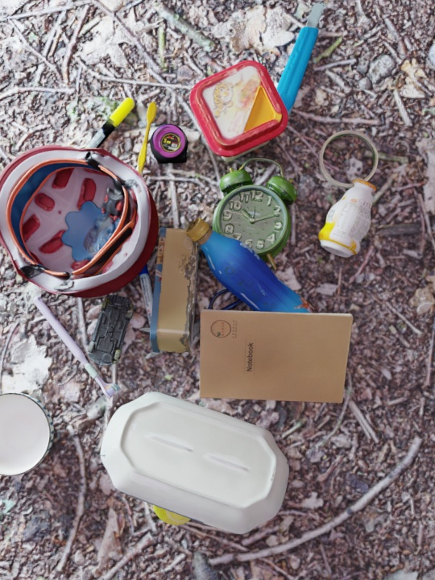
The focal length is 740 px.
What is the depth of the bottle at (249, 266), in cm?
102.5
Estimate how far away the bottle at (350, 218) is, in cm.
106.1
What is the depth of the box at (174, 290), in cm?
104.0
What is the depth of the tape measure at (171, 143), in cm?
110.2
